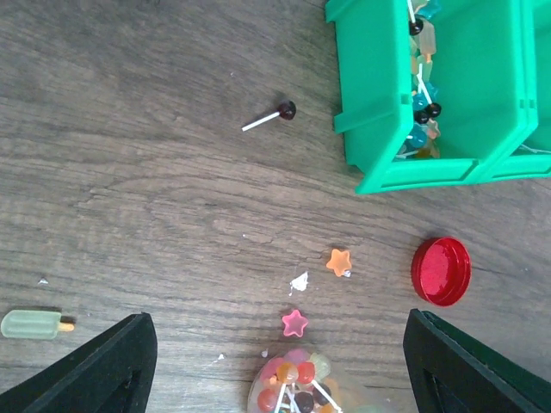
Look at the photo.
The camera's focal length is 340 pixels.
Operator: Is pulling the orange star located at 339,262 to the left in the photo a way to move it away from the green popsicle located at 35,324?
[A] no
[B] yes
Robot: [A] no
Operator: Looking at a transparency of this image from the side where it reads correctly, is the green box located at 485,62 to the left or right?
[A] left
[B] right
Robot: [B] right
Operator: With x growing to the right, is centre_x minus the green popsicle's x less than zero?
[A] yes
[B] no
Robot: [B] no
